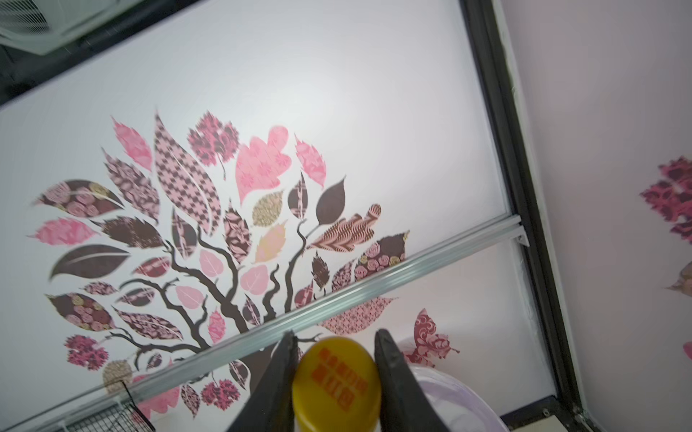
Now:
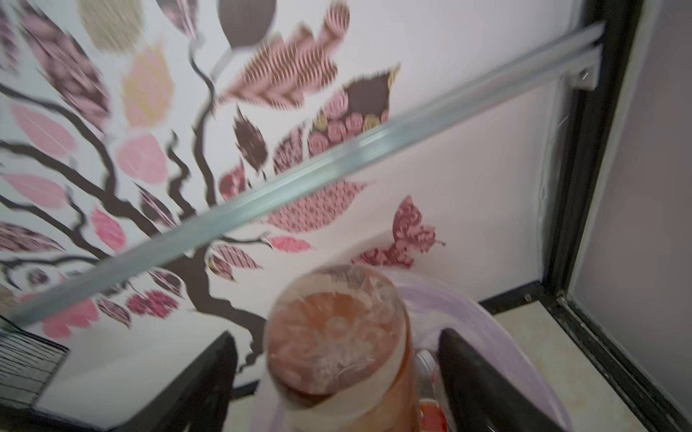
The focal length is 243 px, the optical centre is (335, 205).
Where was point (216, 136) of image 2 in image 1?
[300, 266]
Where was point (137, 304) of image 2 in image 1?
[209, 392]
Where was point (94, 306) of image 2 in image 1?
[179, 391]
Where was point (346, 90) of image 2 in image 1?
[379, 242]
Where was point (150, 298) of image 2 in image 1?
[221, 387]
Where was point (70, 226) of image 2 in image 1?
[195, 321]
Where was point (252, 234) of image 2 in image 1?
[310, 334]
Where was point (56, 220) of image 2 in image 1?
[188, 317]
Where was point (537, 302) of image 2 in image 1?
[554, 417]
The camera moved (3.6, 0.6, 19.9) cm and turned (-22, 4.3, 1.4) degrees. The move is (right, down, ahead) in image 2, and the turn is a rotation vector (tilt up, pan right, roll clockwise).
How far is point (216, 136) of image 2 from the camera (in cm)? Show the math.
In image 1: (300, 266)
Lens distortion: small
Corrected for the turn = (300, 266) rotated by (22, -4.3, -1.4) degrees = (282, 172)
Parallax in x = 282 - 216 = 66 px
Pixels from centre = 282 - 335 = -53 px
Depth = (focal length * move right - pixels from centre * move ahead) / parallax = (243 * 3.6 - (-53) * 19.9) / 66 = (874.8 - (-1054.7)) / 66 = 1929.5 / 66 = 29.2 cm
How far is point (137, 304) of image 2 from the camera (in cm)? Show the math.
In image 1: (209, 392)
Lens distortion: small, but non-square pixels can throw off triangulation
Estimated depth ≈ 44.3 cm
